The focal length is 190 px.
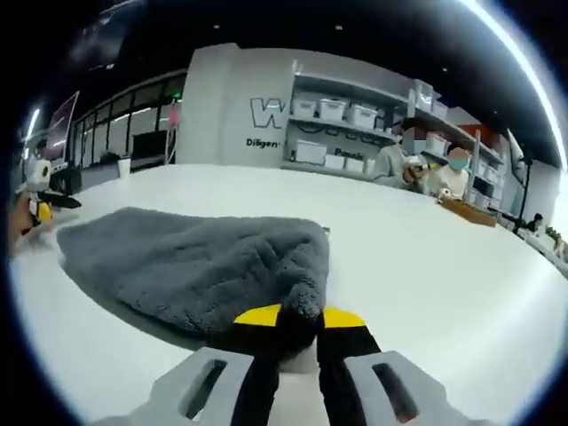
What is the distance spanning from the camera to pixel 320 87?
1.978 meters

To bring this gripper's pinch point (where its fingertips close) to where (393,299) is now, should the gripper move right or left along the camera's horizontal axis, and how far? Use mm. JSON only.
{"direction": "right", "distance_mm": 92}

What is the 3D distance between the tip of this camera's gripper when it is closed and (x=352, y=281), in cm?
8.2

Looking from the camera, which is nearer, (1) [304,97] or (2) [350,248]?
(2) [350,248]

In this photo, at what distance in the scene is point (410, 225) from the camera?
399 mm

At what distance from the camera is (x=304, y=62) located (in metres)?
2.054

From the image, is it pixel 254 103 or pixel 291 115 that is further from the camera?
pixel 254 103

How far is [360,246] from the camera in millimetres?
273

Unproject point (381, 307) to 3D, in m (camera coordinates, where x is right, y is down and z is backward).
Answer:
(0.083, 0.082, -0.151)

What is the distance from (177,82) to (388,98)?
3.545 metres

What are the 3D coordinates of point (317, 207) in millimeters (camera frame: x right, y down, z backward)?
(55, -32, -438)

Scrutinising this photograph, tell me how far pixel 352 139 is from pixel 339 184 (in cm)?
204.9

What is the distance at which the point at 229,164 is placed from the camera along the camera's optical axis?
257.0 cm

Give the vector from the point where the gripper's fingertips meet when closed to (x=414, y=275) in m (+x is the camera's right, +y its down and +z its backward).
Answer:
(0.150, 0.018, -0.078)

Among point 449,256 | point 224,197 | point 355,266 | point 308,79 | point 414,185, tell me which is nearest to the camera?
point 355,266

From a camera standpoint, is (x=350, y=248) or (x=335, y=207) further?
(x=335, y=207)

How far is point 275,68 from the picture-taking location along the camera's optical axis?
81.50 inches

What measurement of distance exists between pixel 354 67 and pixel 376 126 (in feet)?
3.386

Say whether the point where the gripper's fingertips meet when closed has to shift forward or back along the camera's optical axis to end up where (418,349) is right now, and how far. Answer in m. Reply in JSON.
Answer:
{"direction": "back", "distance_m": 0.026}

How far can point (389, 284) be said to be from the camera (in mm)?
187

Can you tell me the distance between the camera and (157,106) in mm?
2396

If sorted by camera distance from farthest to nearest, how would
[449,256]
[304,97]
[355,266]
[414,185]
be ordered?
1. [304,97]
2. [414,185]
3. [449,256]
4. [355,266]

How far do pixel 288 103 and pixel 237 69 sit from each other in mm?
1261

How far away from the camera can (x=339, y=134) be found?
2448mm

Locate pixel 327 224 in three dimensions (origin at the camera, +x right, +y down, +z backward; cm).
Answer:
(6.1, 0.6, -34.0)

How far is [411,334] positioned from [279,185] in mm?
578

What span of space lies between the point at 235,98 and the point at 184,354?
2.914m
